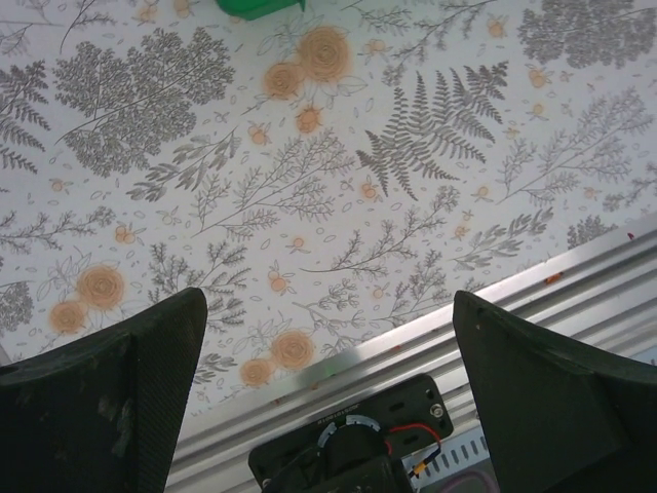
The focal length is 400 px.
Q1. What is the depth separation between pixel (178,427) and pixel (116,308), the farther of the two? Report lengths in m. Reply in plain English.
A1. It's 0.240 m farther away.

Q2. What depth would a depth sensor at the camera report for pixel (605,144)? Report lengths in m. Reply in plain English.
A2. Approximately 0.377 m.

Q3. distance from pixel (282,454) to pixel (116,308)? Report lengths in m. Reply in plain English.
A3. Best guess: 0.212 m.

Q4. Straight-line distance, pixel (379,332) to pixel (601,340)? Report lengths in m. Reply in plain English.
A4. Roughly 0.235 m in a straight line.

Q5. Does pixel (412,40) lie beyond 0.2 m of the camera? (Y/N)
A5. Y

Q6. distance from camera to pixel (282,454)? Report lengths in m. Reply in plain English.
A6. 0.394 m from the camera.

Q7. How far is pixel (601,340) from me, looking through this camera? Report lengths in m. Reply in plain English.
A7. 0.411 m, roughly.

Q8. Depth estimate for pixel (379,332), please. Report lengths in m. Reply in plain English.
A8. Pixel (379,332) sits about 0.387 m away.

